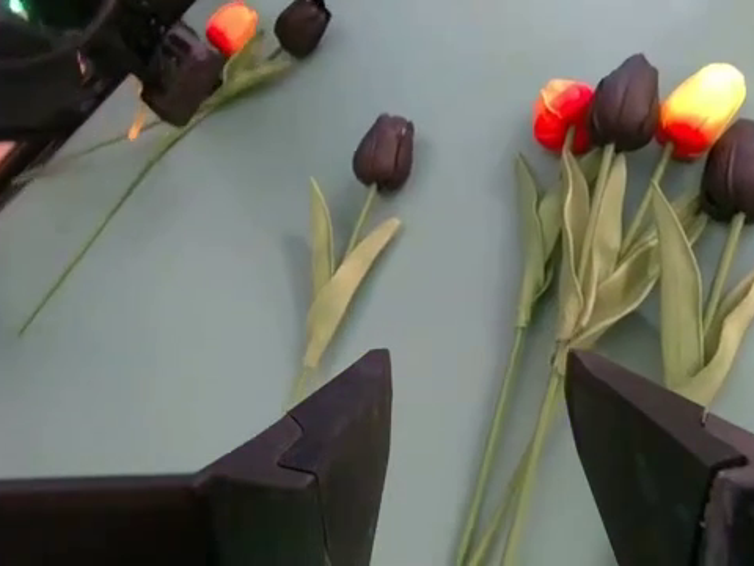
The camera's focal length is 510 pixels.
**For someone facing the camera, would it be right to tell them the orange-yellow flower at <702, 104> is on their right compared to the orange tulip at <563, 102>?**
no

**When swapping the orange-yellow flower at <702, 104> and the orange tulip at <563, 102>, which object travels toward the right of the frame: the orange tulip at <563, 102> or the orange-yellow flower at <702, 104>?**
the orange tulip

